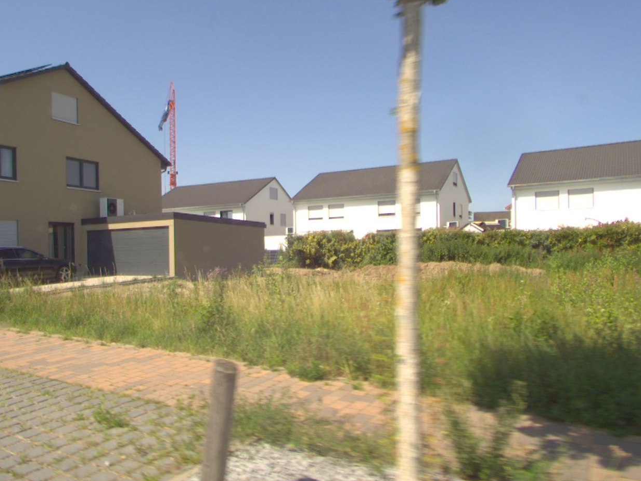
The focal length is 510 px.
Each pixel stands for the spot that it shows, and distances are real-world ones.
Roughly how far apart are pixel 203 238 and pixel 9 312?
12314 millimetres

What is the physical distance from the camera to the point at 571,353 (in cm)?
606

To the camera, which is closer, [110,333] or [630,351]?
[630,351]

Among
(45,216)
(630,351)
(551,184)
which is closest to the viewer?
(630,351)

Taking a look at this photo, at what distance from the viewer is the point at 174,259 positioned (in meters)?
20.4

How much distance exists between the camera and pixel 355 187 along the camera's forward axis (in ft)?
163

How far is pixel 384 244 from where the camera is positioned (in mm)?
32447

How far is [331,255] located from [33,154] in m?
19.9

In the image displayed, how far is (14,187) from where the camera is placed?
1953 centimetres

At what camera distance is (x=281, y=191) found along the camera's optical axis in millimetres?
60851

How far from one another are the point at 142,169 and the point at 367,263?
47.8ft

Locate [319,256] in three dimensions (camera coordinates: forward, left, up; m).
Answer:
(35.11, 0.17, -1.09)

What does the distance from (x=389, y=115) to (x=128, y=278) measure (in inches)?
755

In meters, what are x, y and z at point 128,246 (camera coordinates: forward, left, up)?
(21.55, 8.41, -0.25)

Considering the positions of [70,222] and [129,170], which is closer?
[70,222]

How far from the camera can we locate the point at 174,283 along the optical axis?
18.2 metres

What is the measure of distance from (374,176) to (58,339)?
45245 mm

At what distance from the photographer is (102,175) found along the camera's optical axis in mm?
23776

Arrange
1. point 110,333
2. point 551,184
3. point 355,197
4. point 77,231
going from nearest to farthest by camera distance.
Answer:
point 110,333 → point 77,231 → point 551,184 → point 355,197

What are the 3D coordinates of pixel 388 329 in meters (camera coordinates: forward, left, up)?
(6.78, -0.87, -1.12)

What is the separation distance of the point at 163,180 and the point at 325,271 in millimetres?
11046

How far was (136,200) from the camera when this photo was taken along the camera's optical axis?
1017 inches

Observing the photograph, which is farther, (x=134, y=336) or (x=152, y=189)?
(x=152, y=189)
